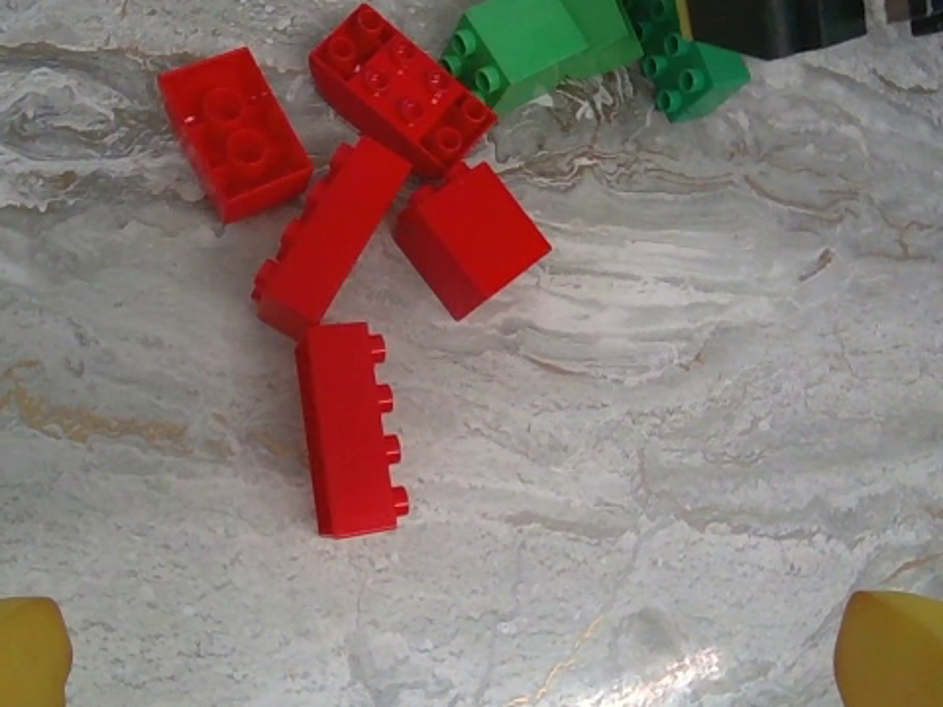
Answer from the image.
Input: If this photo were rotated 90 degrees clockwise, would the green brick at <513, 44> be above or below the red block at <246, 154>?
Output: below
Input: Of the red block at <246, 154> or the green brick at <513, 44>, which one would someone be wrong to call the one on the left in this photo?
Output: the green brick
Input: If you spun the picture half a turn, which of the red block at <246, 154> or the green brick at <513, 44> would sit higher in the frame?
Output: the red block
